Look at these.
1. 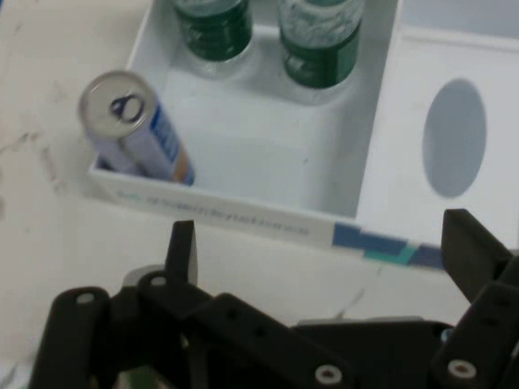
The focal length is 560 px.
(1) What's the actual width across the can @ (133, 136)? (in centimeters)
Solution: about 5.3 centimetres
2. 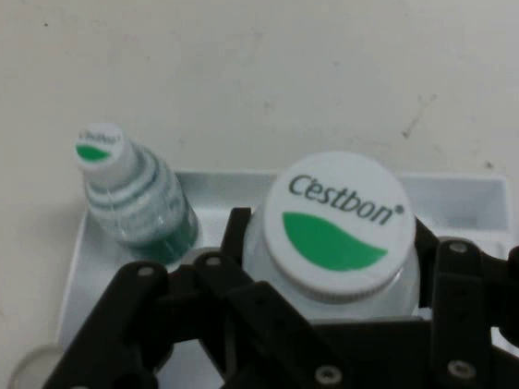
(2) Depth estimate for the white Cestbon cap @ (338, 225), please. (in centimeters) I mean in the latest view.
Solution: about 14.5 centimetres
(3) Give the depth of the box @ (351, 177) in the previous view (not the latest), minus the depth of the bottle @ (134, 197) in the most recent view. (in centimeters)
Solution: 11.8 centimetres
